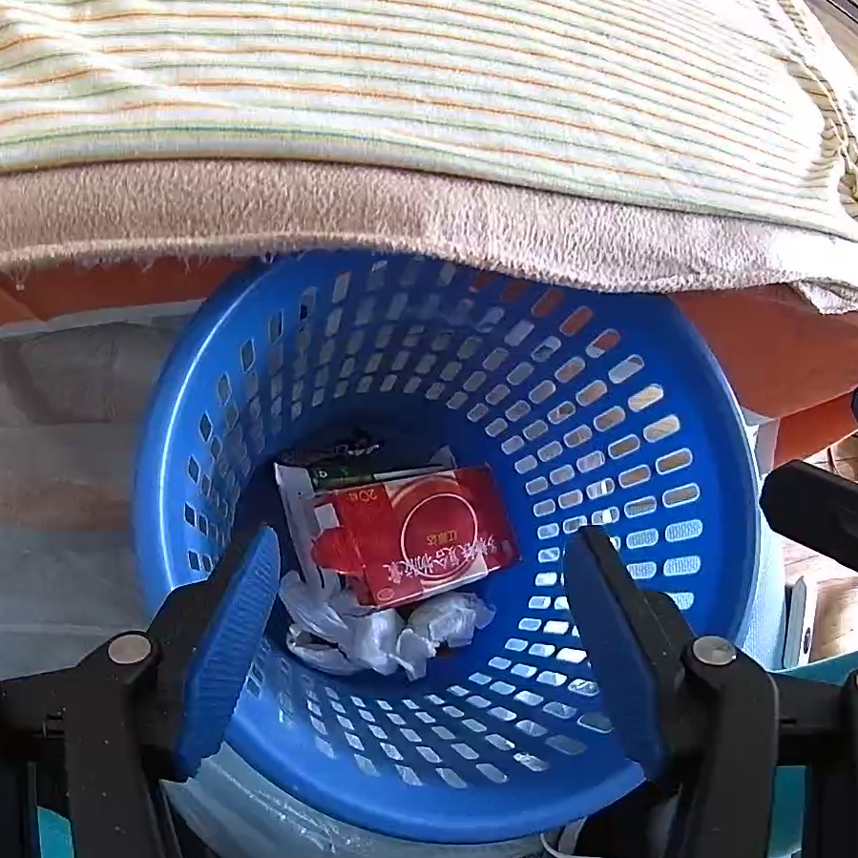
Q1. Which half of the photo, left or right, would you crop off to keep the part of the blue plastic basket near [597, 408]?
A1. Left

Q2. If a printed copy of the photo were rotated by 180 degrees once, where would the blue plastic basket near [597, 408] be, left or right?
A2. Left

